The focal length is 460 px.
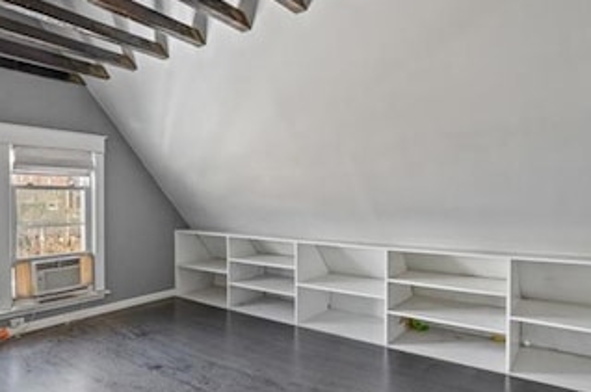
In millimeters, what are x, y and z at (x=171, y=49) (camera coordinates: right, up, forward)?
(-966, 1119, 3408)

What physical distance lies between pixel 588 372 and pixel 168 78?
3757 mm

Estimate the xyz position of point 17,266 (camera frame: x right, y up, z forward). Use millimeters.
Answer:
(-2551, -652, 3769)

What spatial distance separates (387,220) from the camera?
426cm

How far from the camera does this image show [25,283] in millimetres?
3808

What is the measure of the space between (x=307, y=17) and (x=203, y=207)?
9.39ft

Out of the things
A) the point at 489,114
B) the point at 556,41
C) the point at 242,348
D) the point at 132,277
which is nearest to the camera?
the point at 556,41

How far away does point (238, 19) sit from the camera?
290cm

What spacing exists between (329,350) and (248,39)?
2.58m

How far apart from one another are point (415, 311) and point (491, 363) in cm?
65

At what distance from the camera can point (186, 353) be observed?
3.67 m

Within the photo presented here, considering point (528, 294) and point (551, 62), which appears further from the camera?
point (528, 294)

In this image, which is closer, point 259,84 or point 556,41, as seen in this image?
point 556,41

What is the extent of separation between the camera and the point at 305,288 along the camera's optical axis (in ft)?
15.5

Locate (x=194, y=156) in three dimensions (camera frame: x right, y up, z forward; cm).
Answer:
(-103, 38, 444)

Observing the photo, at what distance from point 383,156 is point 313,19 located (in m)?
1.22

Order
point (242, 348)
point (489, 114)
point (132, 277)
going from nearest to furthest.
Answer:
1. point (489, 114)
2. point (242, 348)
3. point (132, 277)

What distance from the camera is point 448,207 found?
12.8 feet

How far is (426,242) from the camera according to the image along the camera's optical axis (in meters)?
4.35

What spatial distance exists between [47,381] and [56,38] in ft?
7.98

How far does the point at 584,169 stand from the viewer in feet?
10.7

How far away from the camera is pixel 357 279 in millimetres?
4980

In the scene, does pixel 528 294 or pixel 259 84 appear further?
pixel 528 294
